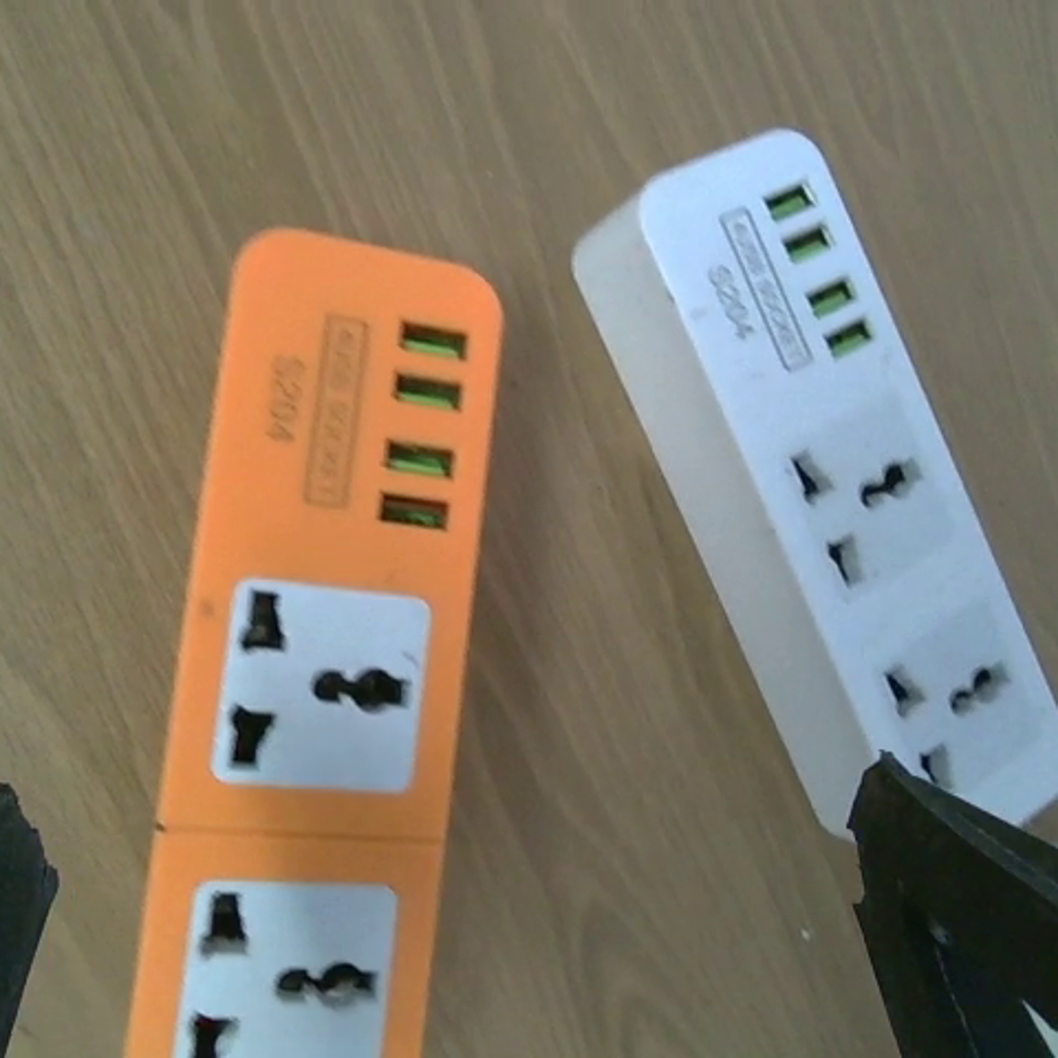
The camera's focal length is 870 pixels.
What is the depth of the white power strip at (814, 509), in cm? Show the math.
Real size ≈ 5.6 cm
Opposite edges: (703, 557), (948, 452)
Size in the image = √((948 - 703)² + (557 - 452)²) = 267 px
Depth = focal length × real size / size in the image = 870 × 5.6 / 267 = 18.2 cm
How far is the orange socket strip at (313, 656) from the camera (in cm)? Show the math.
Real size ≈ 4.7 cm
Opposite edges: (185, 640), (462, 676)
Size in the image = √((462 - 185)² + (676 - 640)²) = 279 px
Depth = focal length × real size / size in the image = 870 × 4.7 / 279 = 14.7 cm
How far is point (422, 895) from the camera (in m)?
0.147
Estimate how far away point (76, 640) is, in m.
0.164
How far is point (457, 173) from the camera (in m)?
0.191
